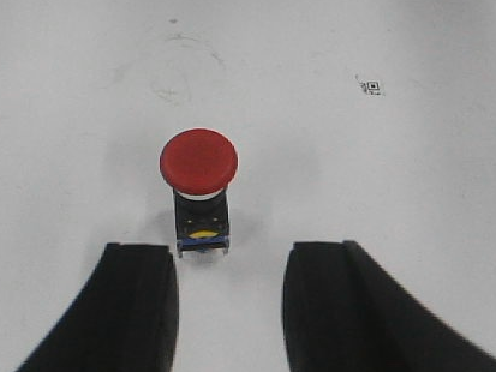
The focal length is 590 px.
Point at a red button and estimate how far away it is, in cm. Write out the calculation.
Pixel: (198, 159)
Edge pixels: (160, 162), (237, 162)
Apparent size = 237 - 160 = 77 px
Physical size: about 3.8 cm
Distance from the camera = focal length * physical size / apparent size = 590 * 3.8 / 77 = 29.1 cm
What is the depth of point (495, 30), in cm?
46.5
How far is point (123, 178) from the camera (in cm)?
37.1
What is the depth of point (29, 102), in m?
0.40
